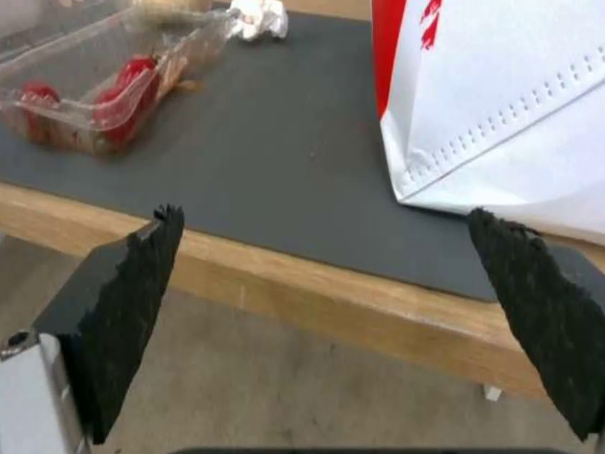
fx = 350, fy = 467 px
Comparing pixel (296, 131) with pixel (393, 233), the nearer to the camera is pixel (393, 233).
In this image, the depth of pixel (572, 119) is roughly 6 inches.
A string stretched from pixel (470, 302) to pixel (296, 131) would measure 6 inches.
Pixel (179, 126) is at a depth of 10 inches.
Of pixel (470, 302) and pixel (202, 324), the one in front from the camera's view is pixel (470, 302).
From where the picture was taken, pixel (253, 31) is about 15 inches away.
